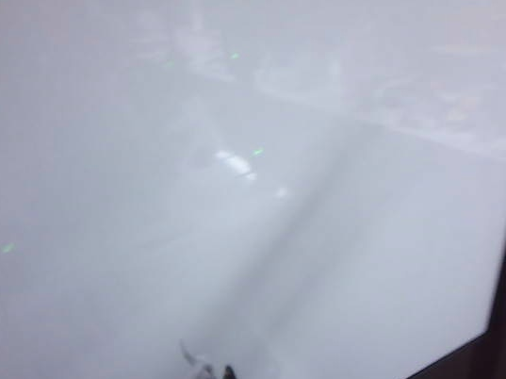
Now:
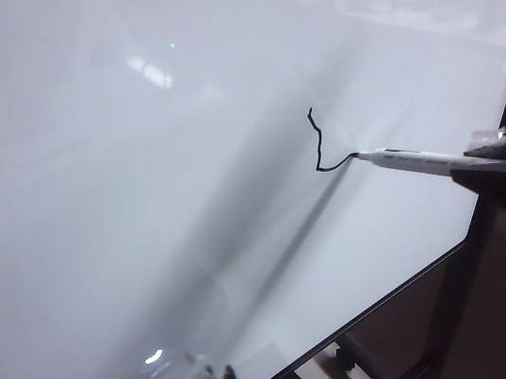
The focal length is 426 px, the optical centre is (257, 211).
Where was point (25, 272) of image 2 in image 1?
[202, 329]
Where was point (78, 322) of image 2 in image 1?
[218, 362]
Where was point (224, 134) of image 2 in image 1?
[308, 258]
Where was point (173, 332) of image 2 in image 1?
[265, 377]
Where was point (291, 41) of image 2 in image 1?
[348, 210]
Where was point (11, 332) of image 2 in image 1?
[187, 362]
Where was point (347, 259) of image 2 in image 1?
[384, 340]
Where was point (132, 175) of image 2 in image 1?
[259, 281]
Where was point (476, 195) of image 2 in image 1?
[491, 298]
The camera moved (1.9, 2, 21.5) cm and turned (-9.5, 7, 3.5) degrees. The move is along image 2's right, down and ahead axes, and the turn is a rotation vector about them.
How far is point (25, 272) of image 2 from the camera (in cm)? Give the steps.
Match in image 1: (202, 329)
Lens distortion: small
Corrected for the turn = (202, 329) rotated by (9.5, -7, -3.5) degrees = (156, 262)
Parallax in x = 156 - 25 = 131 px
Pixels from centre = 156 - 257 = -101 px
Depth = (focal length * move right - pixels from centre * move ahead) / parallax = (426 * 1.9 - (-101) * 21.5) / 131 = (809.4 - (-2171.5)) / 131 = 2980.9 / 131 = 22.8 cm
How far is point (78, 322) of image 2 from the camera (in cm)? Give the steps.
Match in image 1: (218, 362)
Lens distortion: small
Corrected for the turn = (218, 362) rotated by (9.5, -7, -3.5) degrees = (174, 292)
Parallax in x = 174 - 78 = 96 px
Pixels from centre = 174 - 257 = -83 px
Depth = (focal length * move right - pixels from centre * move ahead) / parallax = (426 * 1.9 - (-83) * 21.5) / 96 = (809.4 - (-1784.5)) / 96 = 2593.9 / 96 = 27.0 cm
